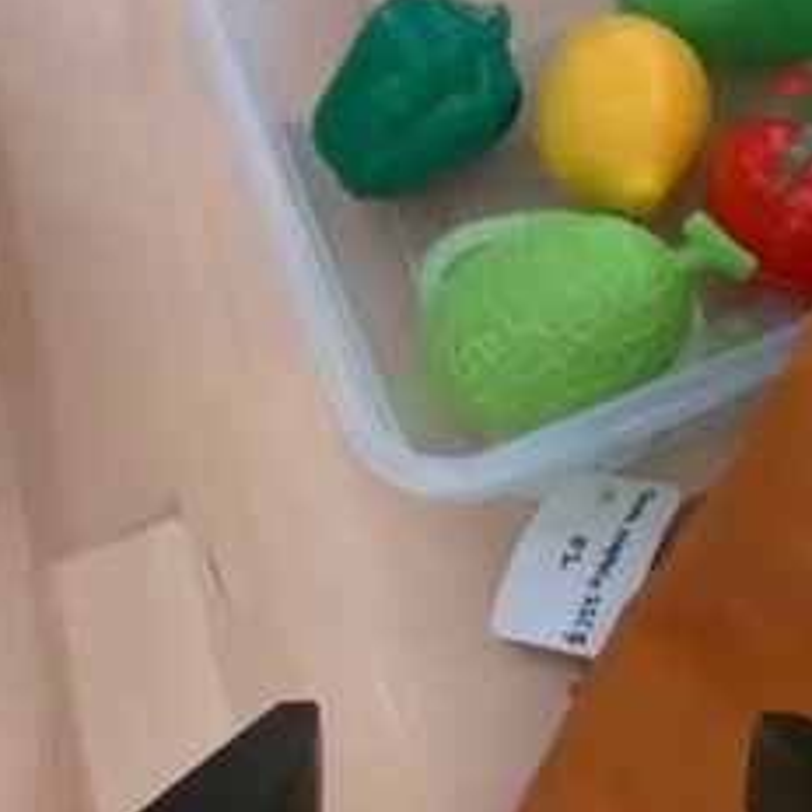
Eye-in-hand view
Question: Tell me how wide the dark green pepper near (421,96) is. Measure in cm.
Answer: 4.2 cm.

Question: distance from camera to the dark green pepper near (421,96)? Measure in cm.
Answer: 28.2 cm.

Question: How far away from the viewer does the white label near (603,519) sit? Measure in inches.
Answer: 10.9 in.

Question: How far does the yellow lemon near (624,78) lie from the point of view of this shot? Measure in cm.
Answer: 26.7 cm.

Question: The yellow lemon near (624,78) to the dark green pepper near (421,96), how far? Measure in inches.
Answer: 2.0 in.

